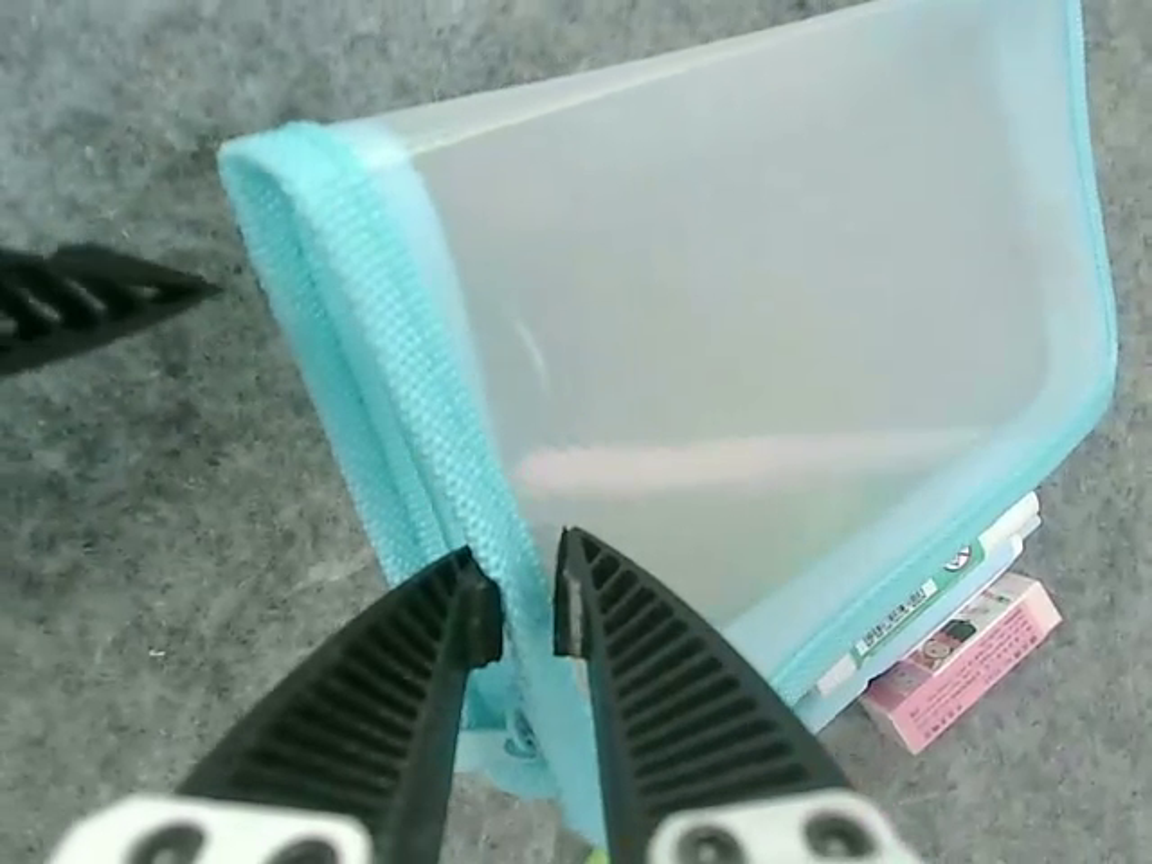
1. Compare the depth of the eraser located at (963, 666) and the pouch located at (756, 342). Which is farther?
eraser
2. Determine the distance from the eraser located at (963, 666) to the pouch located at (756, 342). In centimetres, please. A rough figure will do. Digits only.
11
